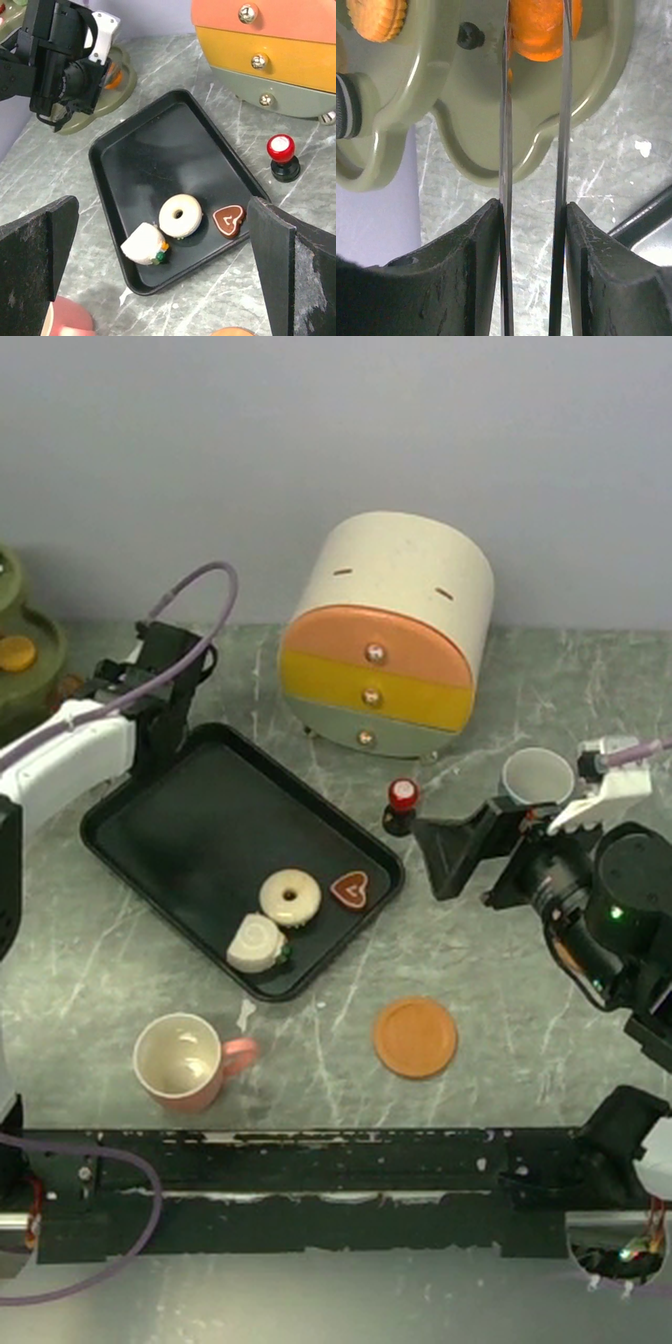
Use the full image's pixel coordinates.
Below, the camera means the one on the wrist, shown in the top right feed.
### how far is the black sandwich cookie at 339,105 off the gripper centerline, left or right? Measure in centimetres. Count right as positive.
-13.1

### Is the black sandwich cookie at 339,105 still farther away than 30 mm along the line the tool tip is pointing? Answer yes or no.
yes

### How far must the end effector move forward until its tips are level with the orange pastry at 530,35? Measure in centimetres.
6.9

